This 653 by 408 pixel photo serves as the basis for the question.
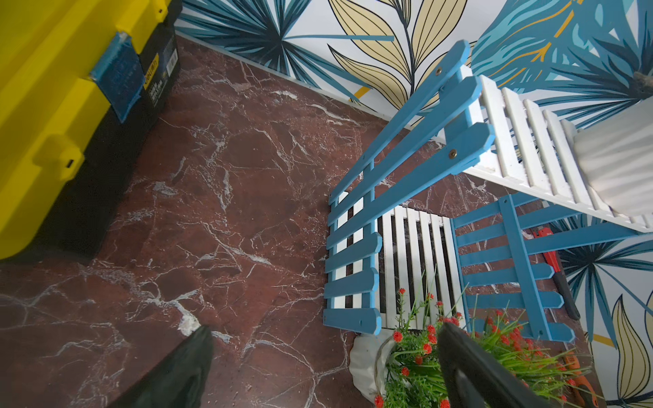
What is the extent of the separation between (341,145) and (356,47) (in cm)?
18.5

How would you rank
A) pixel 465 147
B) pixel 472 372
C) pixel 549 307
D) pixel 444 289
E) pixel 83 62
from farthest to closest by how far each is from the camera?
pixel 444 289 > pixel 549 307 > pixel 83 62 > pixel 465 147 > pixel 472 372

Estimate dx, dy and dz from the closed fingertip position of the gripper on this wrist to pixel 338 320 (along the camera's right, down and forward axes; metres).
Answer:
(0.017, 0.090, 0.197)

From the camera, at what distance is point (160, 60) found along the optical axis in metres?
0.328

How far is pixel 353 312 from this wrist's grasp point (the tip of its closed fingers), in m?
0.175

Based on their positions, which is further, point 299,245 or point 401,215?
point 401,215

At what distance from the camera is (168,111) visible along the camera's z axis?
14.80 inches

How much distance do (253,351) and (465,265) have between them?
416mm

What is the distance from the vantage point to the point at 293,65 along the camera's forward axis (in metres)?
0.504

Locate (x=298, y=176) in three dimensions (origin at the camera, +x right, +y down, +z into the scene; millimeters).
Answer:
(-50, -45, 426)

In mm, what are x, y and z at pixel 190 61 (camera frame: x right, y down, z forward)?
(-251, -246, 424)

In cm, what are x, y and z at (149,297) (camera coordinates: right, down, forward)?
(-22.1, 11.2, 28.7)

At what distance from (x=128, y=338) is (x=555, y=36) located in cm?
81.1

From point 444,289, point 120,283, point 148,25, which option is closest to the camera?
point 148,25

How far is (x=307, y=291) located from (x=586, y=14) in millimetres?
649

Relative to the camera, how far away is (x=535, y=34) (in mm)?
427

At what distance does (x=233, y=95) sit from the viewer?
0.433 metres

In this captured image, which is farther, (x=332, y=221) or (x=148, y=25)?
(x=332, y=221)

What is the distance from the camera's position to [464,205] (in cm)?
57.3

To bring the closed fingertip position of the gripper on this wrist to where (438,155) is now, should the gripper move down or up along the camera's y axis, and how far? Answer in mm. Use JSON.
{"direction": "up", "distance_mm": 85}

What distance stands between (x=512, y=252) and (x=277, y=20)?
1.862 ft

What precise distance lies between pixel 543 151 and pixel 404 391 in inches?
10.49

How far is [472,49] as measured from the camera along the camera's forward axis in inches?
18.01

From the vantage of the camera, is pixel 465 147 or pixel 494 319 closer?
pixel 465 147

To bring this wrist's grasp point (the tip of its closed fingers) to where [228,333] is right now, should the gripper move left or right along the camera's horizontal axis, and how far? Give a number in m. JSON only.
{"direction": "left", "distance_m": 0.130}

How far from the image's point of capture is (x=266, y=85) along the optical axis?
471 mm

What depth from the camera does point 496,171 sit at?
6.82 inches
